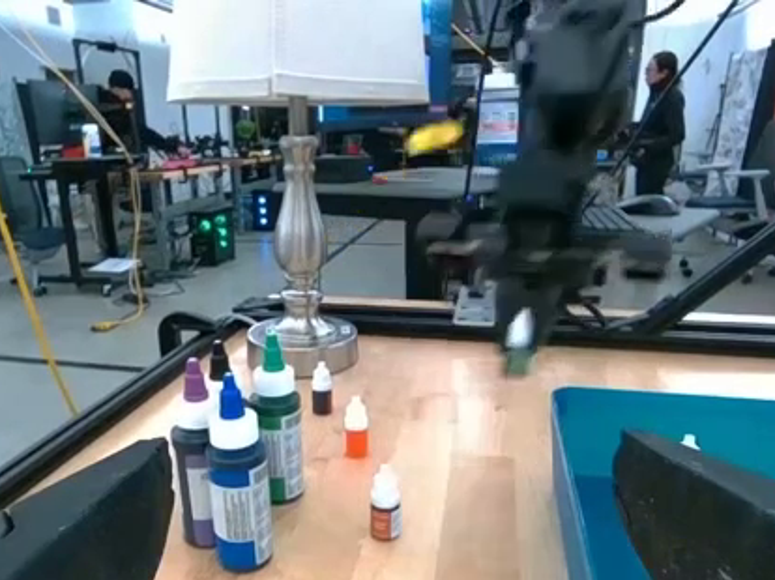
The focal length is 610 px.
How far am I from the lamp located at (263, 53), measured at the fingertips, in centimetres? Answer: The gap is 44.1 cm.
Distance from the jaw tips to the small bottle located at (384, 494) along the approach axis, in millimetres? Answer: 231 mm.
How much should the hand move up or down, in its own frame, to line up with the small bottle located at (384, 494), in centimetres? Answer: It's 16.6 cm down.
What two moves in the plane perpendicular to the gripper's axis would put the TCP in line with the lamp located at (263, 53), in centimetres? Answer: Move the gripper 6.6 cm left and 10.7 cm up.
